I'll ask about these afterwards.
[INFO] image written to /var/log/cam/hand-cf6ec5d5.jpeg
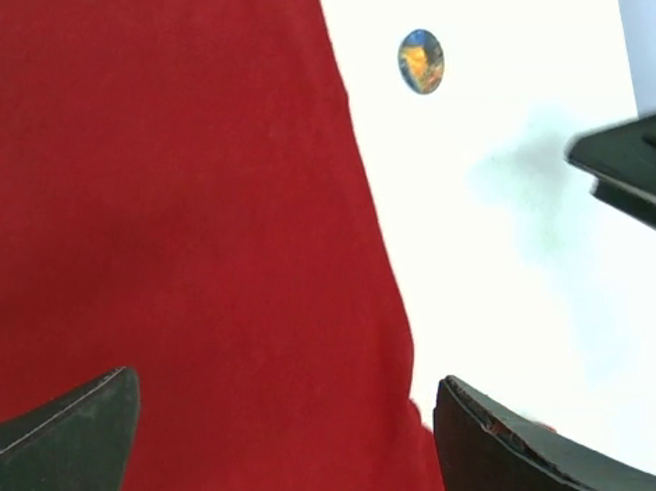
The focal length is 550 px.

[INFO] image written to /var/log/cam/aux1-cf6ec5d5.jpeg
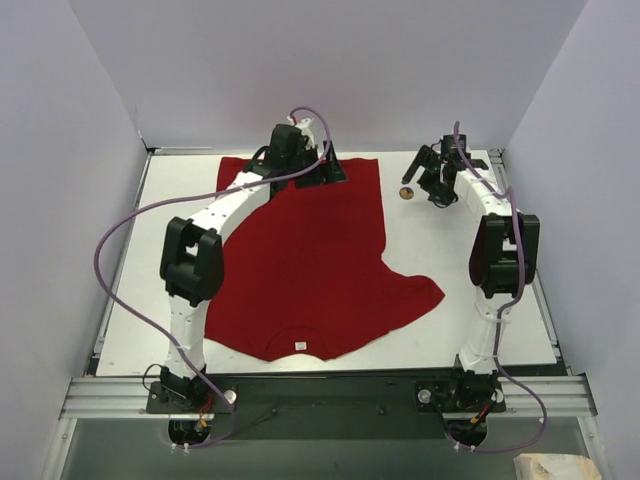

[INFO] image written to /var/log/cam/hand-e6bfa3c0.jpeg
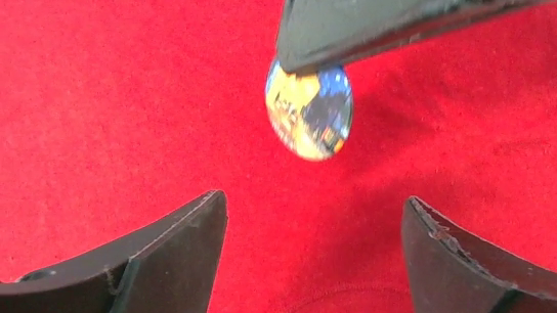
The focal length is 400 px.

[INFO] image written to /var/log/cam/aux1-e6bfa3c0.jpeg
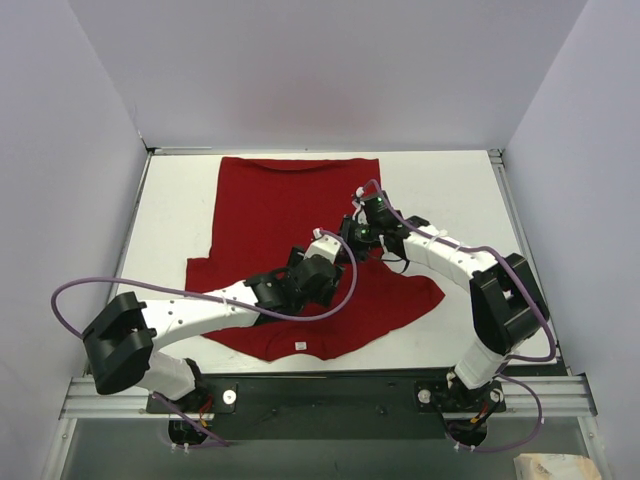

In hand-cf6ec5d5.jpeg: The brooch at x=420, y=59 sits 33.3 cm from the gripper's fingertips.
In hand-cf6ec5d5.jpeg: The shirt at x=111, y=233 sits 17.3 cm from the gripper's fingertips.
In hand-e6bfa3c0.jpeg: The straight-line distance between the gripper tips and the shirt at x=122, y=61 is 19.2 cm.
